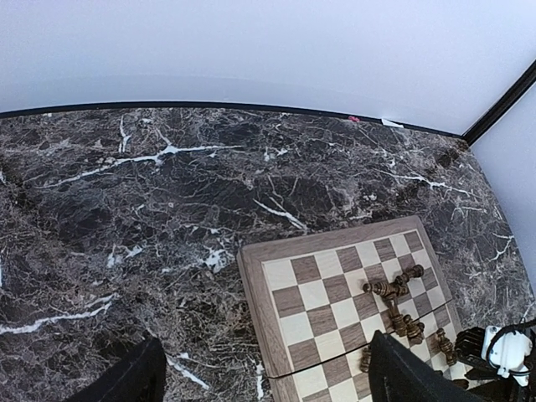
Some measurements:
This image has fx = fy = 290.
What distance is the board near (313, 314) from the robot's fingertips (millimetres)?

212 millimetres

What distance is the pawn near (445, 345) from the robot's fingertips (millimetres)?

336 millimetres

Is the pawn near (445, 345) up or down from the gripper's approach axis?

down

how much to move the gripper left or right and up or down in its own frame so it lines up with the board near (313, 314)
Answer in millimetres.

right by 53 millimetres, then down by 138 millimetres

